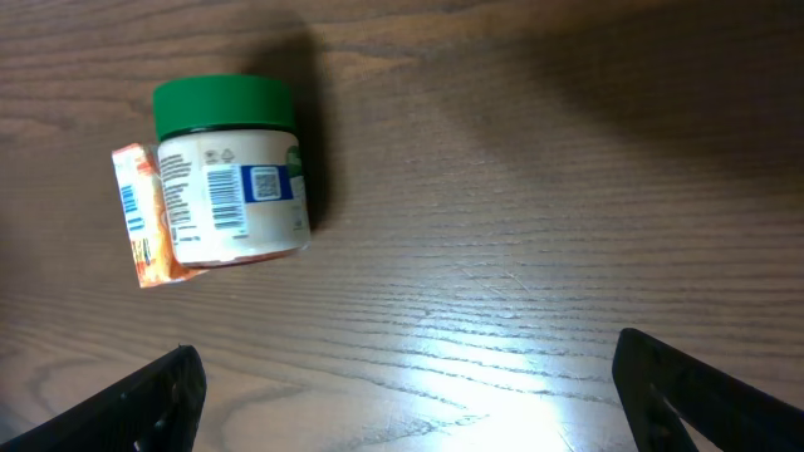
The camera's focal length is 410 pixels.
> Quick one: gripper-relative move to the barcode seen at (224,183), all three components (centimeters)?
left 7.6, up 1.3, forward 9.6
